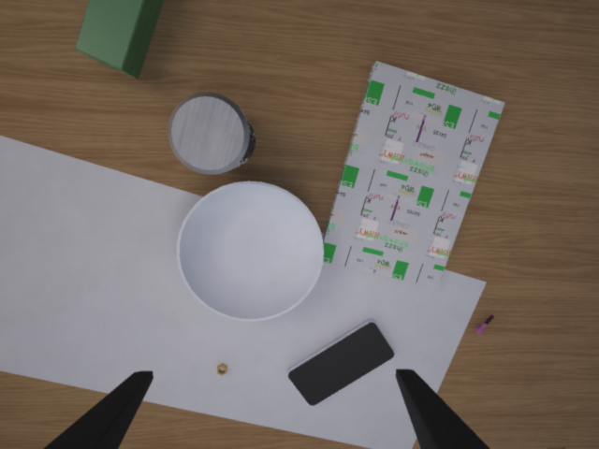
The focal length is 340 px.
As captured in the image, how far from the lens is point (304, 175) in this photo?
40.8cm

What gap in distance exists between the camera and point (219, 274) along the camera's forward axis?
415 mm

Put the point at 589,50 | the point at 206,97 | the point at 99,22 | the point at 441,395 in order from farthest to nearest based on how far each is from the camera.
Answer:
the point at 441,395
the point at 589,50
the point at 99,22
the point at 206,97

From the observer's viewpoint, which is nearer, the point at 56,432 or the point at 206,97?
the point at 206,97

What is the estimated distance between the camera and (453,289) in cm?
45.7

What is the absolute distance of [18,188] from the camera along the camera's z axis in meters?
0.384

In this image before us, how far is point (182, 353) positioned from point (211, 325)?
0.055 metres

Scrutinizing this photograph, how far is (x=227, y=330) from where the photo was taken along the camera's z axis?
442 mm

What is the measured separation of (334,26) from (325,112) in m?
0.093

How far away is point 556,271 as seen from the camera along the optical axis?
1.524 feet

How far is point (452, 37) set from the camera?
38.9 centimetres

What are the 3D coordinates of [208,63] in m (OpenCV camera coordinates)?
(-0.101, -0.179, 0.374)

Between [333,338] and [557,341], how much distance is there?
1.084ft

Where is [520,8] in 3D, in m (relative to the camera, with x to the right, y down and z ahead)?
(0.256, -0.250, 0.389)

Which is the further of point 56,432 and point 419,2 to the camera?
point 56,432

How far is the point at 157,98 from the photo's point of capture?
1.237ft

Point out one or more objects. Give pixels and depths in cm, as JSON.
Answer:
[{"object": "nut", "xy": [222, 371], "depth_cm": 45.1}, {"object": "bowl", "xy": [250, 251], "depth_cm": 41.8}, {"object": "can", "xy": [210, 134], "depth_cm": 27.4}, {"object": "block", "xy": [119, 33], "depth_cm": 32.2}, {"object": "phone", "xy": [341, 362], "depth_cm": 45.7}, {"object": "book", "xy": [408, 175], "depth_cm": 40.8}]

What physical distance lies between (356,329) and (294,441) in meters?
0.196
